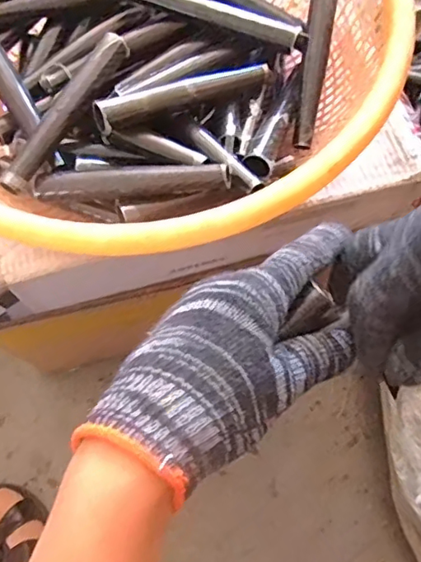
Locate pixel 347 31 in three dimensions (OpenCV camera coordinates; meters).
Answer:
(0.118, -0.215, 0.475)

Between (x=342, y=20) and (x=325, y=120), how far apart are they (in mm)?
88

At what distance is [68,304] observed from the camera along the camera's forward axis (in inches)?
20.74

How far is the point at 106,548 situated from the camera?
19.5cm

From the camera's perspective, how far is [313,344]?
0.880ft

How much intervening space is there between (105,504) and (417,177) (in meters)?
0.40

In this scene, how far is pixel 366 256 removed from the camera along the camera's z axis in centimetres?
28.3

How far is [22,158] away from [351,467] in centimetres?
52.3

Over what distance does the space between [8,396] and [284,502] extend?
0.37m

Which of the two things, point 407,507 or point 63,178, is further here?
point 407,507

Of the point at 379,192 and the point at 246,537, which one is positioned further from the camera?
the point at 246,537

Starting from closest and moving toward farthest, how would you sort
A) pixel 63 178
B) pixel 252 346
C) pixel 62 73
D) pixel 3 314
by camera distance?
pixel 252 346
pixel 63 178
pixel 62 73
pixel 3 314

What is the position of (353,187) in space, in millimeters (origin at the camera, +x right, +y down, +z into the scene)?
(125, -82, 488)

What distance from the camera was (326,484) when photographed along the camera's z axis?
684mm

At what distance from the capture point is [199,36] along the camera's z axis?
1.615ft

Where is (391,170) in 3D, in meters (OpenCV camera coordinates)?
(0.162, -0.099, 0.496)

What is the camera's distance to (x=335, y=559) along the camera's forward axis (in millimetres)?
658

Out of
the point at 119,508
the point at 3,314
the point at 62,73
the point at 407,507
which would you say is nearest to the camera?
the point at 119,508

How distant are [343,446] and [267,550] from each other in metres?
0.15

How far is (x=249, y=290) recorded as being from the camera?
24.5cm

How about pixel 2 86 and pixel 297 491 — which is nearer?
pixel 2 86

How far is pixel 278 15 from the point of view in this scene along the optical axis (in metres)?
0.48

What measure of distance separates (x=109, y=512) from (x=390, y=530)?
22.15 inches
